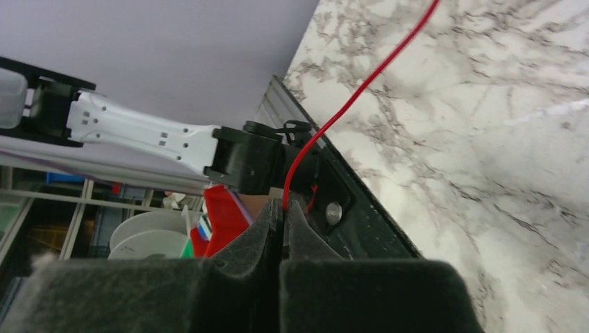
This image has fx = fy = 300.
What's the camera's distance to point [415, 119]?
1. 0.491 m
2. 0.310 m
2.
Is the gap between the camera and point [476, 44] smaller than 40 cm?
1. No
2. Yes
2.
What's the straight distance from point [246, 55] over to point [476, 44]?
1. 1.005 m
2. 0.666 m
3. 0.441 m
3.
